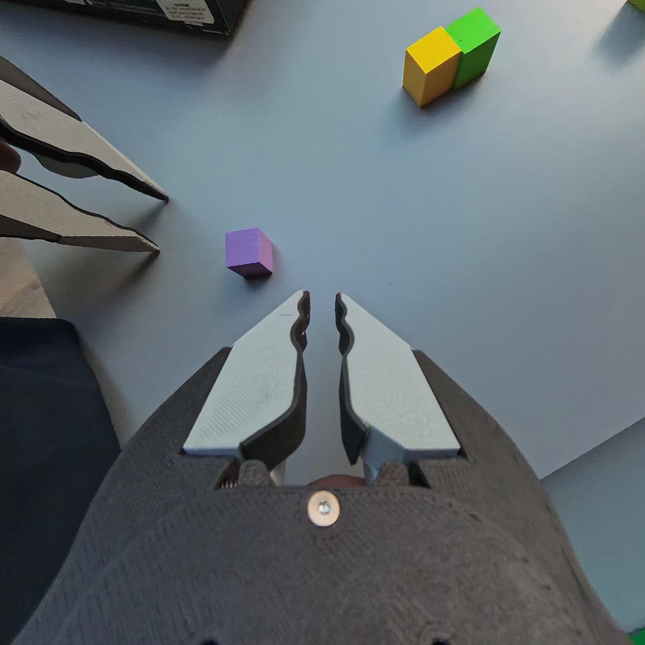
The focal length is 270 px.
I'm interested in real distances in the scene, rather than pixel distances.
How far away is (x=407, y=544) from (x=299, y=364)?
55 millimetres

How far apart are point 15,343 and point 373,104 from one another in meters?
0.322

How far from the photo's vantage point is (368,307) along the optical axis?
190 mm

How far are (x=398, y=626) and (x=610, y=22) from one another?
0.335 meters

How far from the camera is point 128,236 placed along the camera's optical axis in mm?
199

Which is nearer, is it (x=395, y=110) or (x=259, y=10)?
(x=395, y=110)

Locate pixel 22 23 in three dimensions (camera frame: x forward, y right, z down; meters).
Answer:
(0.299, -0.333, -0.331)

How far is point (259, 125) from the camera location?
225mm

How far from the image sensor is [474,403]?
0.076 metres

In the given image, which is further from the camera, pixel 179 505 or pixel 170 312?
pixel 170 312

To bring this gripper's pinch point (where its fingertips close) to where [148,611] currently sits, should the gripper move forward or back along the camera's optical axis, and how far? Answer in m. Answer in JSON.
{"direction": "back", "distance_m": 0.114}

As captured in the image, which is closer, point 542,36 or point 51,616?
point 51,616

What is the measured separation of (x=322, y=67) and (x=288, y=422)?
27.7 cm

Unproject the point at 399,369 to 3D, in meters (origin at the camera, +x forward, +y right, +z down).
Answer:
(0.087, 0.025, 0.015)

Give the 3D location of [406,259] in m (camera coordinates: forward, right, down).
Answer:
(0.189, 0.059, -0.044)

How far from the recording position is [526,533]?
50 mm

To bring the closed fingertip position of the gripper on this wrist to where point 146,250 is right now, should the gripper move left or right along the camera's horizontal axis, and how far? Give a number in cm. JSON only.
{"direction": "left", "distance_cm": 14.1}

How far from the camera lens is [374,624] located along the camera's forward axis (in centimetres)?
3.8

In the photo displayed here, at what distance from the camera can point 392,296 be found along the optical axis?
18.8 cm

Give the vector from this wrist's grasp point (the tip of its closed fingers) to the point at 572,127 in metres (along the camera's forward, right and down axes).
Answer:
(0.025, 0.165, -0.114)

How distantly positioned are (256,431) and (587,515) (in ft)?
0.913

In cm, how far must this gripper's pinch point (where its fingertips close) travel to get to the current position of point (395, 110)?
16.4

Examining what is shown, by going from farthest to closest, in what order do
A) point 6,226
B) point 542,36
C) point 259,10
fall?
point 259,10 → point 542,36 → point 6,226

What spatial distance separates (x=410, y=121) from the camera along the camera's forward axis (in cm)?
20.0

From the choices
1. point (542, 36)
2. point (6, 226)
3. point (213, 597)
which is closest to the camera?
point (213, 597)

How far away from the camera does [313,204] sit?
207 mm

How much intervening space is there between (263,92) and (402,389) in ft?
0.887
